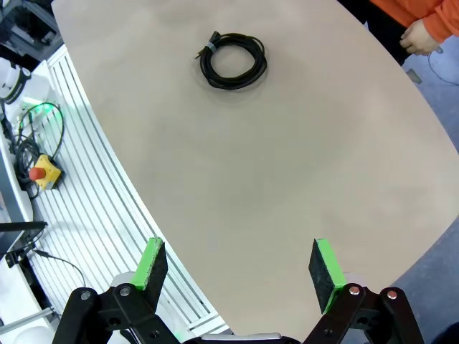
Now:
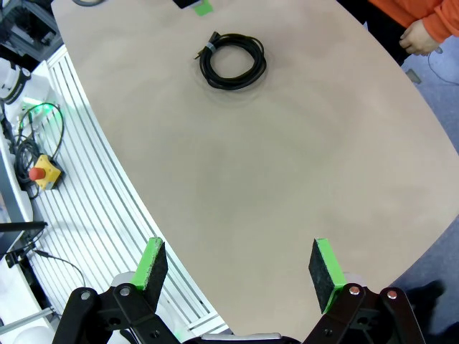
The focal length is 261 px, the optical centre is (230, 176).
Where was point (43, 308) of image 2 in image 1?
[43, 308]
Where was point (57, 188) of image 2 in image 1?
[57, 188]
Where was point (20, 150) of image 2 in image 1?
[20, 149]
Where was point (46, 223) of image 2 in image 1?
[46, 223]
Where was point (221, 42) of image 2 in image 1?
[221, 42]
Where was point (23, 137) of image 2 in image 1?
[23, 137]
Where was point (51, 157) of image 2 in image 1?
[52, 157]
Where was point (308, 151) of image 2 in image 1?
[308, 151]
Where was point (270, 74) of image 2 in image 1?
[271, 74]
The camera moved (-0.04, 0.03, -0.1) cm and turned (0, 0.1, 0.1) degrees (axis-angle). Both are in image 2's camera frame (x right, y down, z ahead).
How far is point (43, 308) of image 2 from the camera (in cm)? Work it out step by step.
Match in image 1: (43, 308)
Lens distortion: too large to triangulate
Depth by eye ≈ 62.7 cm
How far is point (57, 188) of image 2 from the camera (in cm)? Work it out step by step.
Match in image 1: (57, 188)
Lens distortion: too large to triangulate
Depth by eye ≈ 67.2 cm
